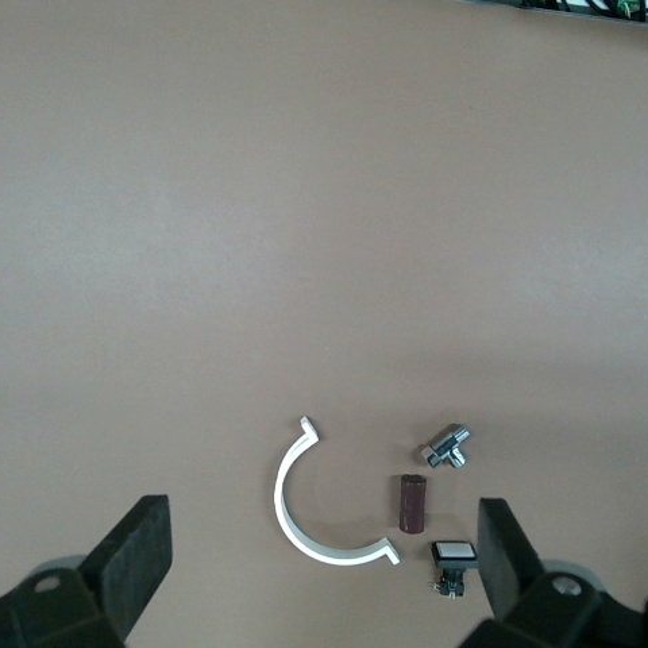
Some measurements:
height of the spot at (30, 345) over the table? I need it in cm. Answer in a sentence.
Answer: Measured up from the table, the spot at (30, 345) is at 0.0 cm.
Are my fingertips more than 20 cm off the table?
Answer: yes
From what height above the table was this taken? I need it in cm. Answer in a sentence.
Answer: The lens's height over the table is 60.0 cm.
